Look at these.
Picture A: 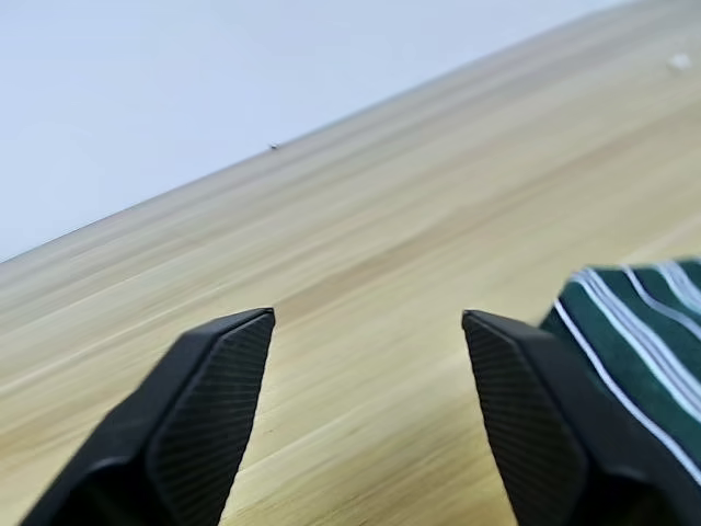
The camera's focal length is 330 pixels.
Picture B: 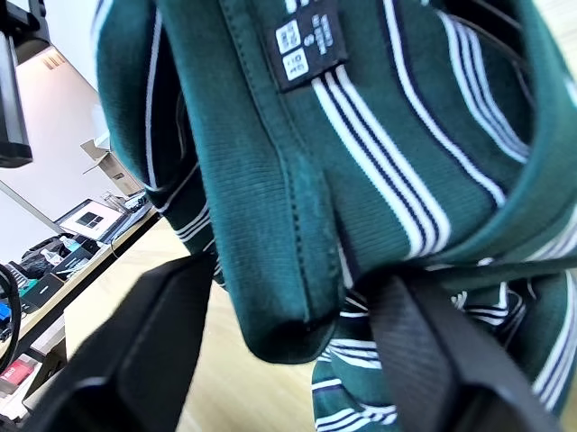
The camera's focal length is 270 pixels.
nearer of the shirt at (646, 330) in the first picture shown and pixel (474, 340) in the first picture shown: pixel (474, 340) in the first picture shown
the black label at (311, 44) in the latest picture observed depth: 74 mm
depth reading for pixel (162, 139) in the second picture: 91 mm
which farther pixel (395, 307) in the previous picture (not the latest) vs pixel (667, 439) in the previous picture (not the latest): pixel (395, 307) in the previous picture (not the latest)
